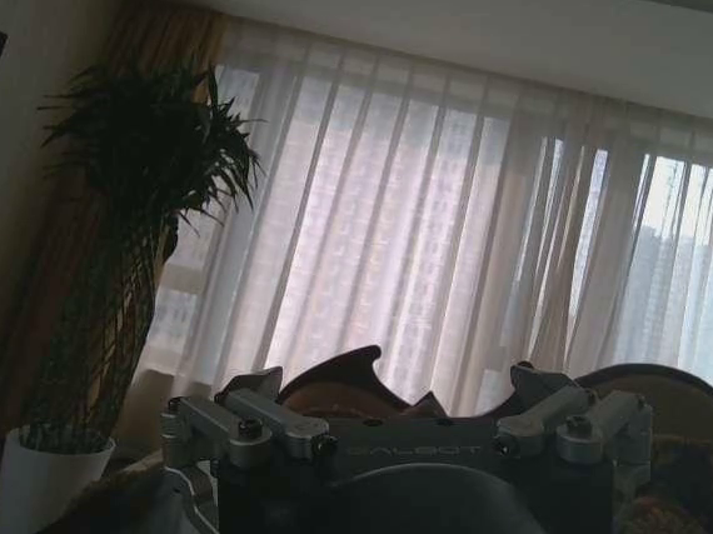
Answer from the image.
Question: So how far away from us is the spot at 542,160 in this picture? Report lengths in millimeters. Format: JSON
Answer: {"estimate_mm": 2417}

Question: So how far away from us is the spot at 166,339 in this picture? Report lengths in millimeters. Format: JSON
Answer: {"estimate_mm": 2455}

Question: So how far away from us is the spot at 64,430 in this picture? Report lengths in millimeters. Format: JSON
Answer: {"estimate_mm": 1729}

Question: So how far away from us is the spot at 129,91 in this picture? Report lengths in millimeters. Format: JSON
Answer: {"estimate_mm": 1650}

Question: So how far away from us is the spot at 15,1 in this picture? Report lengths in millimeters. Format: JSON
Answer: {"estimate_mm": 1928}

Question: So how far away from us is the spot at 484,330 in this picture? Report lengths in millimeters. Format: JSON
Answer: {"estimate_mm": 2341}

